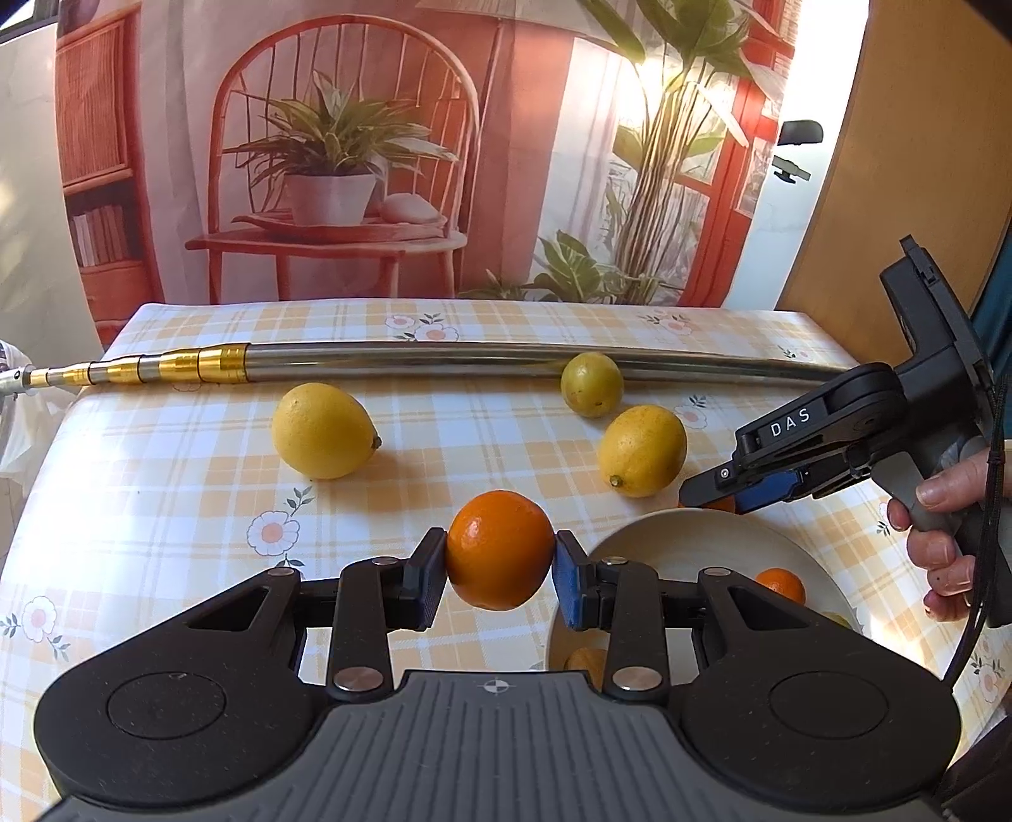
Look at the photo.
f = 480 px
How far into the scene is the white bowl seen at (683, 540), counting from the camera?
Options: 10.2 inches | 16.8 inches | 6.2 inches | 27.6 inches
10.2 inches

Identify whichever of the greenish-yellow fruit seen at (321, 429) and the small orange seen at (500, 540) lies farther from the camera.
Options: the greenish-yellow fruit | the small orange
the greenish-yellow fruit

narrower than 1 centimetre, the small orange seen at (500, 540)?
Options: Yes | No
No

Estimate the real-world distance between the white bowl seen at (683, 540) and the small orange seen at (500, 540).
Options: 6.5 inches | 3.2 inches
6.5 inches

